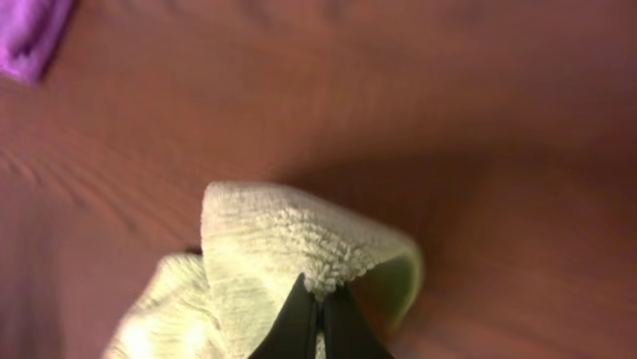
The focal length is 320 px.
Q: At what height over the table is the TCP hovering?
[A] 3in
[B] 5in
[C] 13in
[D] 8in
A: [B]
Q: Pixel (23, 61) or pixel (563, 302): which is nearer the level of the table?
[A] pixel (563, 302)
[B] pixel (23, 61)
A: [A]
